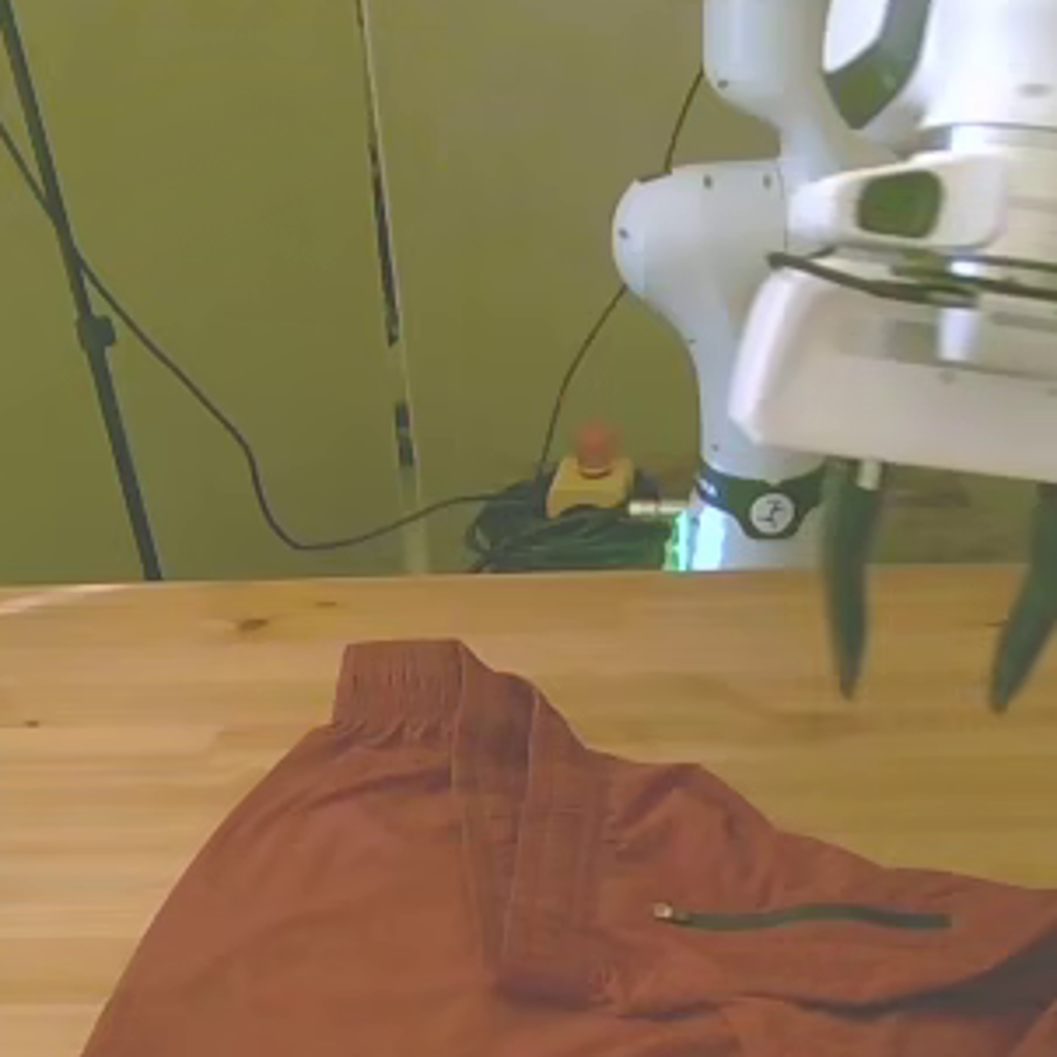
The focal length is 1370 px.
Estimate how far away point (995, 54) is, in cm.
48.9
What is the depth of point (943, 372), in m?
0.53
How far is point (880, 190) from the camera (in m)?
0.50
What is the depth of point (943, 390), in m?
0.53
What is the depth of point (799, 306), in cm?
51.3
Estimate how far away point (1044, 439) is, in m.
0.54
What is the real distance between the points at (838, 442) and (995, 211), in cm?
9.9
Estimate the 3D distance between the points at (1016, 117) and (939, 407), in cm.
10.6
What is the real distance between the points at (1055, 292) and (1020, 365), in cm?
3.1
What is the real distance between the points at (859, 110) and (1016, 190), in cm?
11.0
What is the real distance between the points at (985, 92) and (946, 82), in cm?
1.9
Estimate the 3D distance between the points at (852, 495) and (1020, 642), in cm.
9.8
